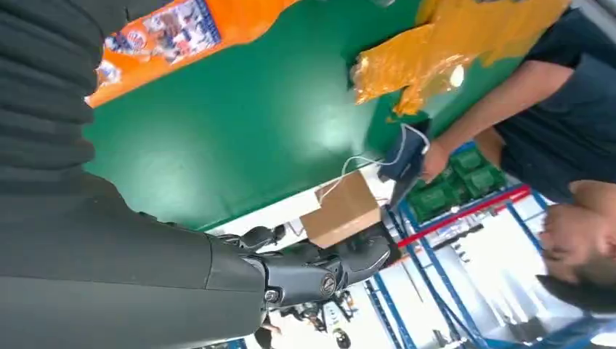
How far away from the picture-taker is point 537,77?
0.568 metres

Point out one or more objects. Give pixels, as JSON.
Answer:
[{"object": "labelled bottle", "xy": [167, 36]}]
